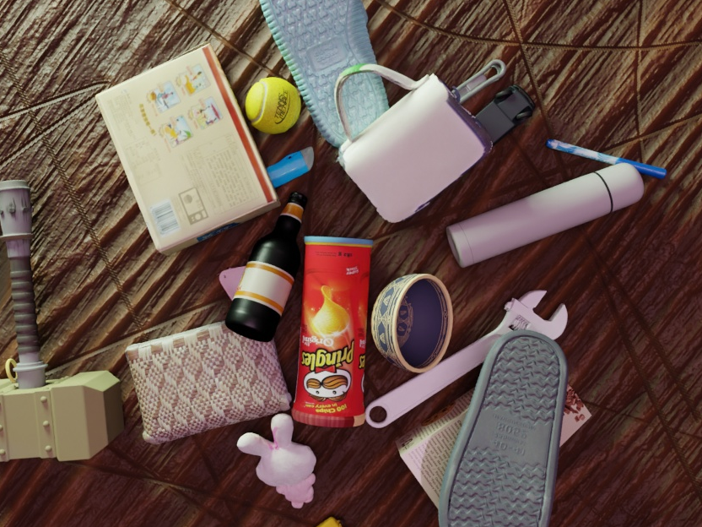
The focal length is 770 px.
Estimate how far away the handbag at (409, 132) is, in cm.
88.0
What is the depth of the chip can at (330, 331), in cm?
90.7
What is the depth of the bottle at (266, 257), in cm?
91.2
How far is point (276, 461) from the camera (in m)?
0.92
